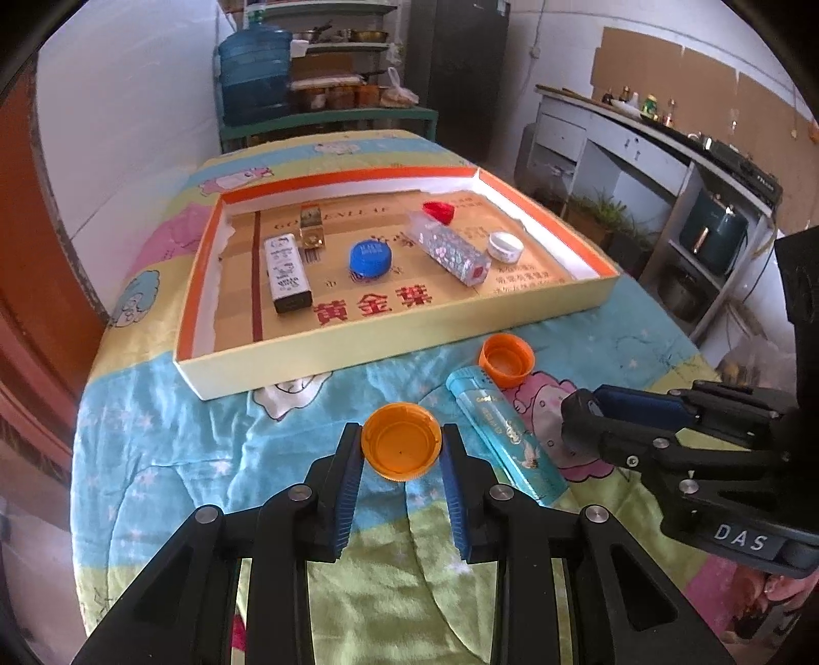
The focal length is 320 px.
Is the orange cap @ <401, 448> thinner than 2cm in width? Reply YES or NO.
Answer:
NO
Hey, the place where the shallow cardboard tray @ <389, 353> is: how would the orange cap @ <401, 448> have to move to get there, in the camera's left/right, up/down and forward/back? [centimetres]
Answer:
left: 0.6cm, up: 3.6cm, forward: 5.2cm
